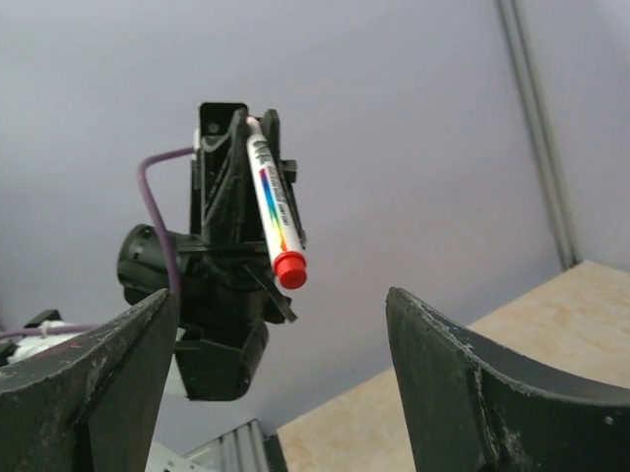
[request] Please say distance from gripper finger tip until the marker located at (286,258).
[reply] About 0.021 m straight-line.
